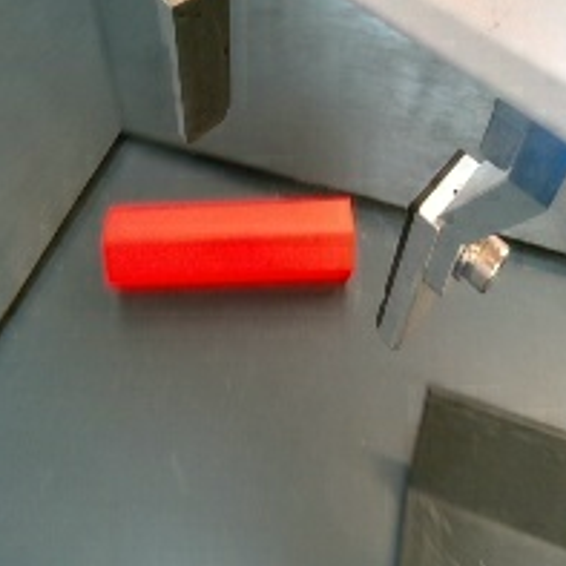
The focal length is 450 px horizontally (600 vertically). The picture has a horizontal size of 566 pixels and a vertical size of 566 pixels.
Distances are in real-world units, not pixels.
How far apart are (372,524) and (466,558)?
0.043 m

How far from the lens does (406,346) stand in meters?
0.273

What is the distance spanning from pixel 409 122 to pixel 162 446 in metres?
0.225

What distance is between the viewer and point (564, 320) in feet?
0.932

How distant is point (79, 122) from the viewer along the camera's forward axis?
1.076ft

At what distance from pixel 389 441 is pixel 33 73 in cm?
29.6

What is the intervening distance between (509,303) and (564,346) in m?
0.035

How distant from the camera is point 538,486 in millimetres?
210

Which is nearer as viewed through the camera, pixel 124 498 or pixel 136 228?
pixel 124 498

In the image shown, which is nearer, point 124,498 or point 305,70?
point 124,498

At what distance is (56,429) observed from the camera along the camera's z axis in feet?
0.790

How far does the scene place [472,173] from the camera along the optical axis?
0.348ft

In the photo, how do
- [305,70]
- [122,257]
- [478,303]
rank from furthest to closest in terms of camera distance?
1. [305,70]
2. [478,303]
3. [122,257]

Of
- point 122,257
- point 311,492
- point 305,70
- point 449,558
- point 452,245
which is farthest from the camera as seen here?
point 305,70

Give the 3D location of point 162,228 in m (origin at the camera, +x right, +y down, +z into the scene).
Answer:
(-0.072, -0.024, 0.266)

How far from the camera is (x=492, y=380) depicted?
0.262 meters

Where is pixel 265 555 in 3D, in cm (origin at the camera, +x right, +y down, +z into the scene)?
(-0.8, 9.8, 21.3)

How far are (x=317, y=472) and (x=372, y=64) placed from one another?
20.9 centimetres

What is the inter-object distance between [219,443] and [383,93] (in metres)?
0.207

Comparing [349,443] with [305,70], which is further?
[305,70]

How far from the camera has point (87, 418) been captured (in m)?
0.245

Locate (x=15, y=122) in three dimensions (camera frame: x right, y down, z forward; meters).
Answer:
(-0.178, -0.081, 0.292)

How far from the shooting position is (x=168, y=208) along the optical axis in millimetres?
273
